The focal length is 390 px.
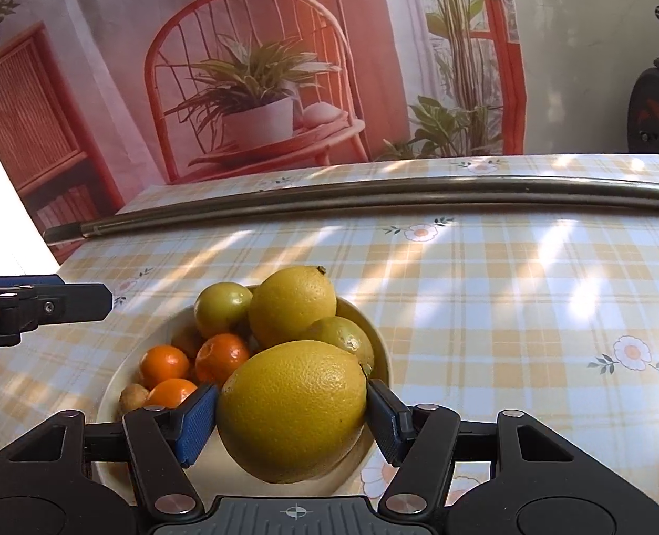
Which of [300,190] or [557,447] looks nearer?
[557,447]

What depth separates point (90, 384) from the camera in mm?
283

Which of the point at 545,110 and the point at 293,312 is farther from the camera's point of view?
the point at 545,110

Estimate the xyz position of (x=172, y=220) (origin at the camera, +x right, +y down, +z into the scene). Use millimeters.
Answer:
(-203, -64, 482)

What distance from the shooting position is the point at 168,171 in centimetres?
72.1

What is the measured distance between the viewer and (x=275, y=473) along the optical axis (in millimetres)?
105

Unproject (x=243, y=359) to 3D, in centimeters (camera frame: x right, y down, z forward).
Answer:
(-5.4, 5.7, 23.6)

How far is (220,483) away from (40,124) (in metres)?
0.723

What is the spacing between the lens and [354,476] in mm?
166

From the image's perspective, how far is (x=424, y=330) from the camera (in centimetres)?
26.5

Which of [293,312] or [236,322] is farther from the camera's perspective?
[236,322]

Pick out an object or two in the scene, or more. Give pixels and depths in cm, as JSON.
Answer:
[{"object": "yellow-and-white checked cloth", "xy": [546, 297], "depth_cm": 26.0}, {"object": "cream bowl", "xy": [380, 350], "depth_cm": 22.4}, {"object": "large yellow citrus fruit", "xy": [292, 410], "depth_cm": 10.7}]

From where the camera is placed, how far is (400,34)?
28.68 inches

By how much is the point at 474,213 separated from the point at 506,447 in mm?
330

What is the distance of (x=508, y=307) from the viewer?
0.860 feet

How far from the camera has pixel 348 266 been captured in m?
0.343

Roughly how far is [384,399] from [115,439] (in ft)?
0.247

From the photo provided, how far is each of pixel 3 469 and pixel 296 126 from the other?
2.555 feet
